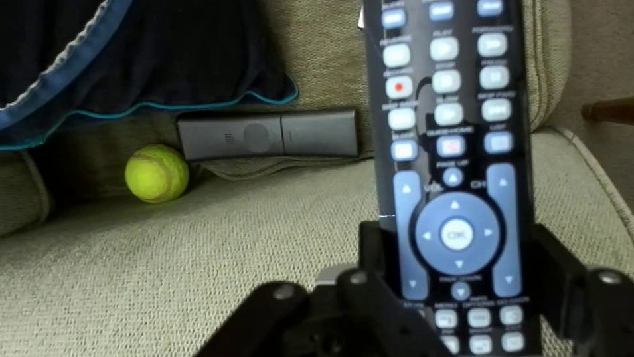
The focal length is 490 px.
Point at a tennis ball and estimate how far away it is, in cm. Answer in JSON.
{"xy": [157, 174], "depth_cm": 50.9}
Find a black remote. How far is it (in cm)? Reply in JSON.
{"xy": [449, 113], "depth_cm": 14.9}
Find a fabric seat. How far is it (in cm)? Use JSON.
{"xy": [104, 292], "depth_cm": 34.0}
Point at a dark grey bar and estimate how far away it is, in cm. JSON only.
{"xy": [266, 135], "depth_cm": 51.2}
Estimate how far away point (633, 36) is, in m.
0.845
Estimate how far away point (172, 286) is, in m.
0.330
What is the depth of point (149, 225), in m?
0.410
